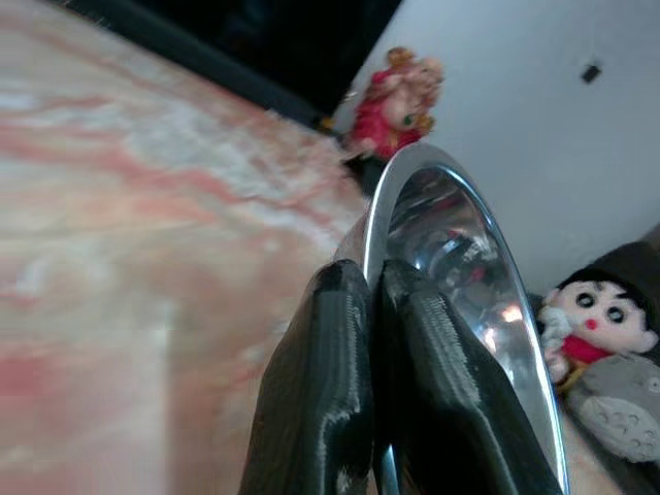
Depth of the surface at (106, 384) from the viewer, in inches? 7.6 inches
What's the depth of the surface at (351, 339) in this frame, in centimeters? 6.5 centimeters
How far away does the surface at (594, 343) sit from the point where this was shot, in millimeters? 1034 millimeters
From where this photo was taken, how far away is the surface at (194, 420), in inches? 8.1 inches
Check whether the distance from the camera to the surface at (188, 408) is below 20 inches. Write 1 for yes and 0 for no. 1
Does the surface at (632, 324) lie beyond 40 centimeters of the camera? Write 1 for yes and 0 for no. 1
